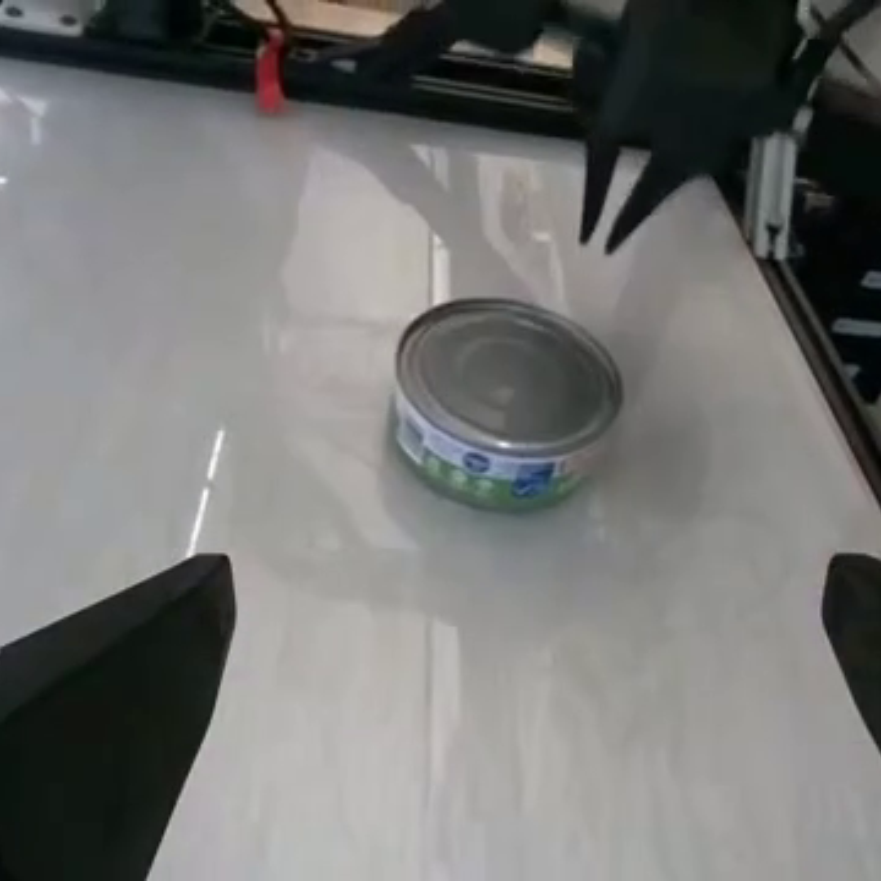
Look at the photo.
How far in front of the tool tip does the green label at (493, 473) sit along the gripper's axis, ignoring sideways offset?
approx. 0.162 metres
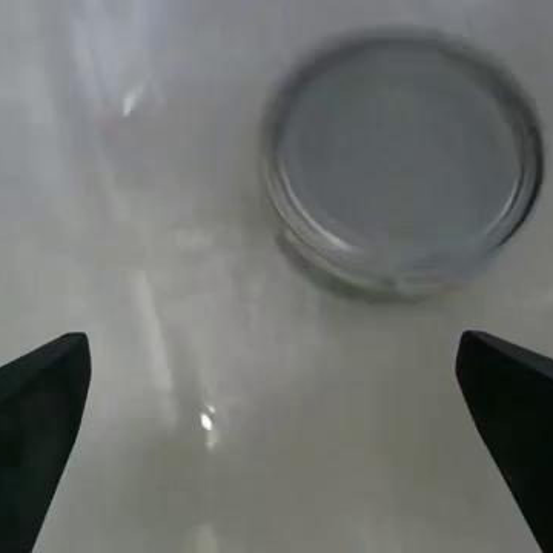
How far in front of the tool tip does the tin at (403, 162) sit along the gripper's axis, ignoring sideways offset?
approx. 0.066 metres
